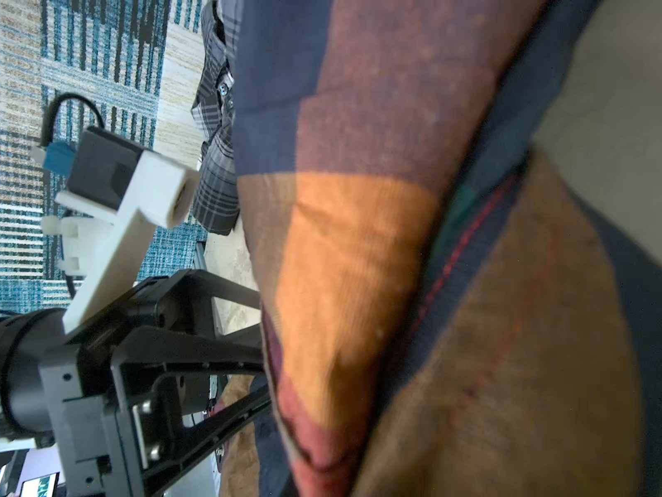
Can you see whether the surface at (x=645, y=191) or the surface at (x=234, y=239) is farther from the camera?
The surface at (x=234, y=239)
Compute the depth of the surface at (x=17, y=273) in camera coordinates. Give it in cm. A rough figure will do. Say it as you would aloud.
Fifty centimetres
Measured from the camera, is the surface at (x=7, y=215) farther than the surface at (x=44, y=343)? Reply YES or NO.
YES
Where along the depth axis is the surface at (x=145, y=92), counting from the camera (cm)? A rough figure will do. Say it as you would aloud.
Forty-seven centimetres
